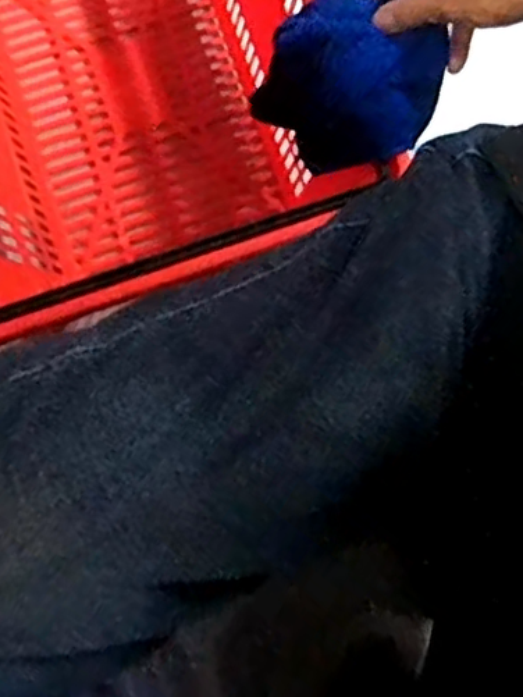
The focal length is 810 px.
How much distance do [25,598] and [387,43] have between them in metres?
0.42

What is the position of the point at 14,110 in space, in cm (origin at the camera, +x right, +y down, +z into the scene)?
(-24.5, -23.6, 77.1)

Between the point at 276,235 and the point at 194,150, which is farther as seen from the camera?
the point at 194,150

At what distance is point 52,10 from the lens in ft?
2.65

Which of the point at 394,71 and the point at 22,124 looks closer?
the point at 394,71

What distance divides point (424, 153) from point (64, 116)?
47.2 centimetres

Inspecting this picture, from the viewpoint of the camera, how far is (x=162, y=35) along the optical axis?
808 millimetres

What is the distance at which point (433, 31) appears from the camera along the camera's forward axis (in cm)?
53.2

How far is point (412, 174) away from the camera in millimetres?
446

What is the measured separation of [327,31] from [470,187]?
18.8cm

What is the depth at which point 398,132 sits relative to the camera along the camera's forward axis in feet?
1.81

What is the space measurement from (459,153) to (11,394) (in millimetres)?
284

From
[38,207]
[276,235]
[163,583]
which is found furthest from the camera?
[38,207]

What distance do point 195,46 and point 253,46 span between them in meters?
0.08

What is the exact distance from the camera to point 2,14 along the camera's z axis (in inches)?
31.80

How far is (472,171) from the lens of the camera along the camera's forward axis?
450 mm

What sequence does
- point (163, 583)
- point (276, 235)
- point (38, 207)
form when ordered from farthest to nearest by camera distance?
point (38, 207) > point (276, 235) > point (163, 583)

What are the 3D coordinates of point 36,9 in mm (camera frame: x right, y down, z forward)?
(-236, -357, 806)

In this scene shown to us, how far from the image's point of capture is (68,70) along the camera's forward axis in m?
0.80

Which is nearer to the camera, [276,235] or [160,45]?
[276,235]

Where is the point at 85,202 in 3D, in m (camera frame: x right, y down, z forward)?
(-0.178, -0.148, 0.798)

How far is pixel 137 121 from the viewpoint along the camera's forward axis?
803 millimetres

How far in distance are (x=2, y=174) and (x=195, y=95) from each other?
22.2 cm
